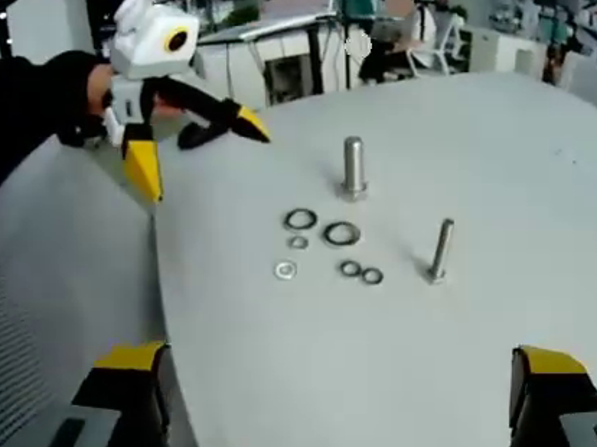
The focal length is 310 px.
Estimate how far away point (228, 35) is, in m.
0.623
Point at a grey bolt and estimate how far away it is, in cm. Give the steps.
Location: (355, 185)
Opposite edges: (354, 137), (354, 201)
Size in pixels = 201 - 137 = 64 px
Physical size: about 6.9 cm
Depth = focal length * physical size / size in pixels = 310 * 6.9 / 64 = 33.4 cm
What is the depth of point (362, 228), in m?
0.297
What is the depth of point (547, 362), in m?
0.070
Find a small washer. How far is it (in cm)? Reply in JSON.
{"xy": [302, 218], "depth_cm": 31.5}
